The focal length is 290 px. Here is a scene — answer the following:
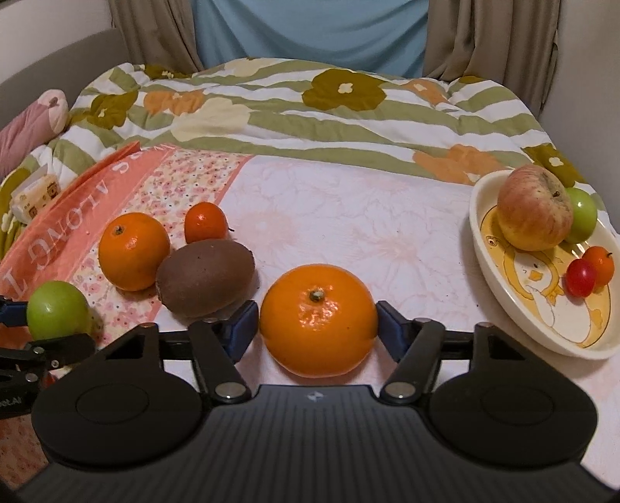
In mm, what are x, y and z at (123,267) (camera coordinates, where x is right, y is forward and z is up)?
(-127, 162, -18)

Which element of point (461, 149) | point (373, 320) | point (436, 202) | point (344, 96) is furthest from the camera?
point (344, 96)

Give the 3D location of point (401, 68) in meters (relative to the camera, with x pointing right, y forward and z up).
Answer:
(0.429, 1.198, 0.844)

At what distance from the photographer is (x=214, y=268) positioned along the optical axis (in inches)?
6.36

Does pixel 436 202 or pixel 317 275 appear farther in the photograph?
pixel 436 202

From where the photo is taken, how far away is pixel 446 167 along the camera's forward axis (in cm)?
59.3

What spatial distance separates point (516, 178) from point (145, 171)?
37.0 cm

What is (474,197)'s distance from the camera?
20.3 centimetres

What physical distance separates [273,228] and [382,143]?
1.715ft

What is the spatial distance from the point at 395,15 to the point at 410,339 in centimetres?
144.7

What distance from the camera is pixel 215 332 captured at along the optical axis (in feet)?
0.318

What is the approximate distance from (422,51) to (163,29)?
1.275 metres

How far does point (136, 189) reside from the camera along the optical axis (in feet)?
0.883

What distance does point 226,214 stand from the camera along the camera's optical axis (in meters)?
0.239

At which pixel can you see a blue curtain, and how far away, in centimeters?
(310, 35), 113.5 centimeters

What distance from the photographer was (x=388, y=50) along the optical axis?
114.2 centimetres

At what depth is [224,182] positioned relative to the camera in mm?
269

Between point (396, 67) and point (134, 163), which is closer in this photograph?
point (134, 163)
